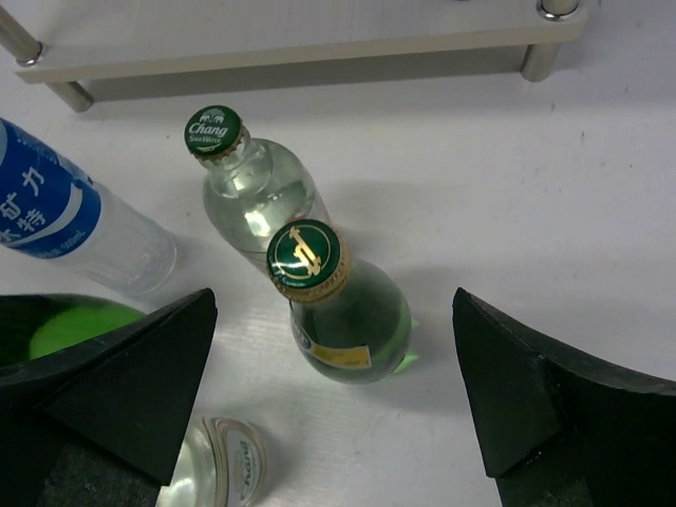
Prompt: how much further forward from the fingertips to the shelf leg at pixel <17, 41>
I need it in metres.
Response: 0.291 metres

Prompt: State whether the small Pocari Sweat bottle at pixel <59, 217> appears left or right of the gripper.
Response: left

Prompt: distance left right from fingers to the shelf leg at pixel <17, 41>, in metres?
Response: left: 0.288 metres

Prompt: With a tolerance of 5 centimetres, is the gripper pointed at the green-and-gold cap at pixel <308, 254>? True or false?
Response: true

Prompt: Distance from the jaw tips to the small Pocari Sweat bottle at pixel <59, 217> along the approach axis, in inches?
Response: 3.4 inches

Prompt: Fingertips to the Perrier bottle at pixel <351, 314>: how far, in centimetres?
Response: 2.5 centimetres

